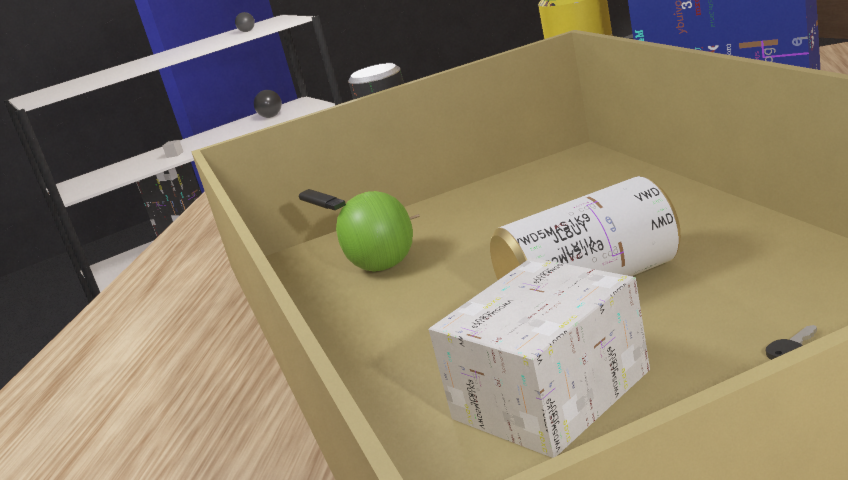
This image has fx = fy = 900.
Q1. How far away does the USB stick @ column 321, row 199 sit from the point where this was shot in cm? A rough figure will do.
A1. 76 centimetres

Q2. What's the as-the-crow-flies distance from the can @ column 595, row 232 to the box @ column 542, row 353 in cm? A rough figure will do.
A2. 17 centimetres

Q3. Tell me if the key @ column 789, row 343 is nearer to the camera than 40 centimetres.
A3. no

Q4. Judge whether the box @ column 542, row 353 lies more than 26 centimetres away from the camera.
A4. yes

